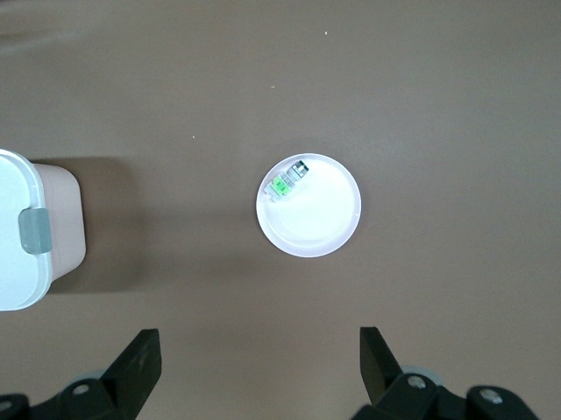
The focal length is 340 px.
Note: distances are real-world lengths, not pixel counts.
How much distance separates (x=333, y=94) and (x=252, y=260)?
33.3cm

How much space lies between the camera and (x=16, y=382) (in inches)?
26.53

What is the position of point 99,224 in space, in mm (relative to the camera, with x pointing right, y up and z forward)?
(-344, -25, 634)

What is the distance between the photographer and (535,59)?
1.896ft

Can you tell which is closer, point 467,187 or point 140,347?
point 140,347

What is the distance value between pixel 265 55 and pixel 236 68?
5.6 centimetres

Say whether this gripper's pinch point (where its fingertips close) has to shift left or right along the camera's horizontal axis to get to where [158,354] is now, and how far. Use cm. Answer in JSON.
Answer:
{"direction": "left", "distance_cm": 4.5}

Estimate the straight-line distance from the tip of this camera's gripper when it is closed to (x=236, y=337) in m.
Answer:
0.523

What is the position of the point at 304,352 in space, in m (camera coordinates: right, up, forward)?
(0.042, -0.270, 0.647)

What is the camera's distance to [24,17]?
1.968 feet

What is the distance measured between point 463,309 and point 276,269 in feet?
1.169

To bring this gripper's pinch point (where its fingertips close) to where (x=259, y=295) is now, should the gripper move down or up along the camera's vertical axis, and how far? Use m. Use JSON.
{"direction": "down", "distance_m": 0.098}

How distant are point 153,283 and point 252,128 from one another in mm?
347

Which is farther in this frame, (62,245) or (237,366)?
(237,366)

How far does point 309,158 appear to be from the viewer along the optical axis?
601mm

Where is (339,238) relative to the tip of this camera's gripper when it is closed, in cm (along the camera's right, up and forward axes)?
(11.4, 1.1, 44.7)

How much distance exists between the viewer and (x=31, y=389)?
26.56 inches

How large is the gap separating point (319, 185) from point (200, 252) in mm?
254

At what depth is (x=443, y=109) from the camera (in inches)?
23.30

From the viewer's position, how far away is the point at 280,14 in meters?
0.584

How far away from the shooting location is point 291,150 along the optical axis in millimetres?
609

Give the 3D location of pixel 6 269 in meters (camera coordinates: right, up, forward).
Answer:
(-0.399, -0.085, 0.486)

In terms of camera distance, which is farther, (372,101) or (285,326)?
(285,326)

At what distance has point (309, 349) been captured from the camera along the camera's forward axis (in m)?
0.646

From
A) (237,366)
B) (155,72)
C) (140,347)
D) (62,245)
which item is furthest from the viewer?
(237,366)

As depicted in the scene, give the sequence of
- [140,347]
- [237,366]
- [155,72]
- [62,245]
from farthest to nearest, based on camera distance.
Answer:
[237,366], [155,72], [62,245], [140,347]

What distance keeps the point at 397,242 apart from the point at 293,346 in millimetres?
277
